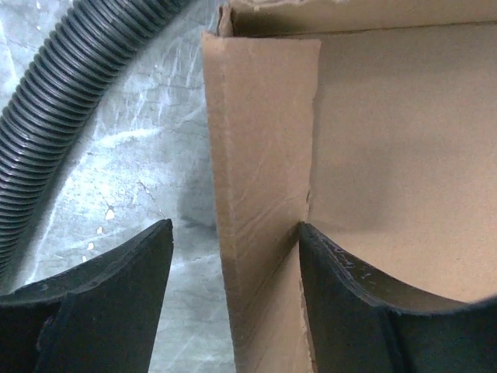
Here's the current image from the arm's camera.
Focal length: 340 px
<question>left or right of the jaws: the black ribbed tube
Tell me briefly.</question>
<answer>Pretty sure it's left.</answer>
<question>how much further forward from the jaw tips to the black ribbed tube
(Unit: cm) Tell me briefly.</question>
<answer>The black ribbed tube: 3.0cm.</answer>
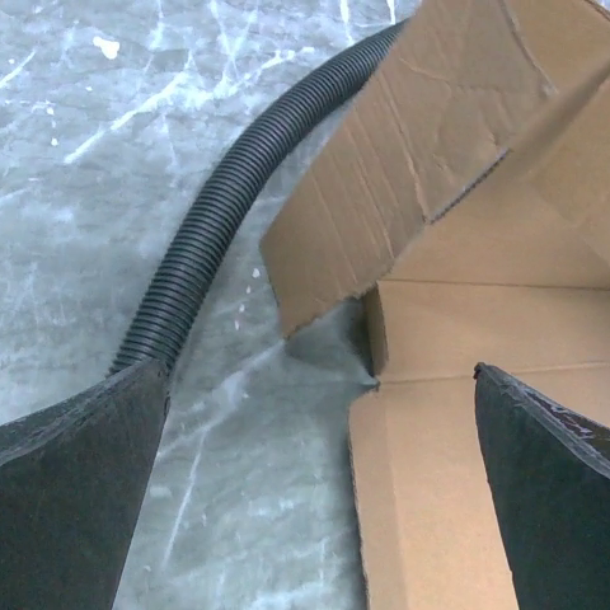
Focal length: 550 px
<question>left or right of the jaws: the black corrugated hose
Tell me briefly.</question>
<answer>Pretty sure it's left.</answer>
<question>how much further forward from the jaw tips to the black corrugated hose
(Unit: cm) Tell me briefly.</question>
<answer>The black corrugated hose: 7.2cm.</answer>
